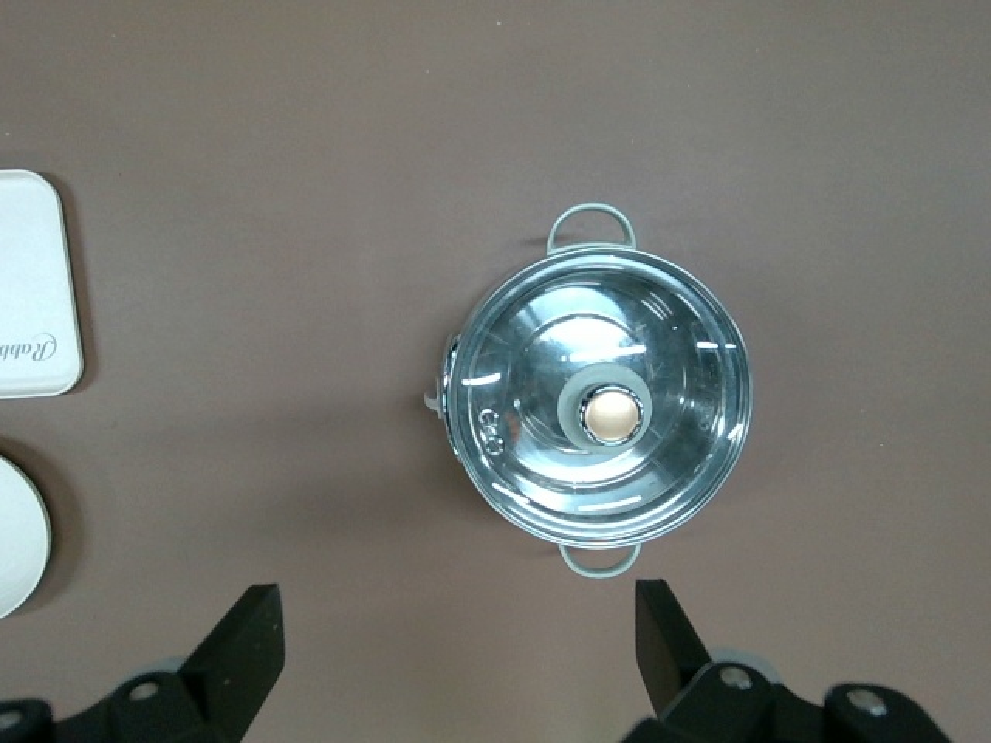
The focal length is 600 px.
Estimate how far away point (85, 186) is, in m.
0.581
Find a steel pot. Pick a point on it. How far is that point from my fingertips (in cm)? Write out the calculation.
Where the fingertips would meet: at (459, 592), depth ≈ 16.4 cm
Steel pot: at (603, 409), depth ≈ 42.2 cm
Forward = object depth - fingertip depth = 42.2 - 16.4 = 25.8 cm
Right of the fingertips ≈ 8.4 cm
Down from the fingertips ≈ -3.5 cm
Total distance = √(forward² + right² + down²) = √(25.8² + 8.4² + (-3.5)²) = 27.4 cm
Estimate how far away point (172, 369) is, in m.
0.602
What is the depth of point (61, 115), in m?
0.573
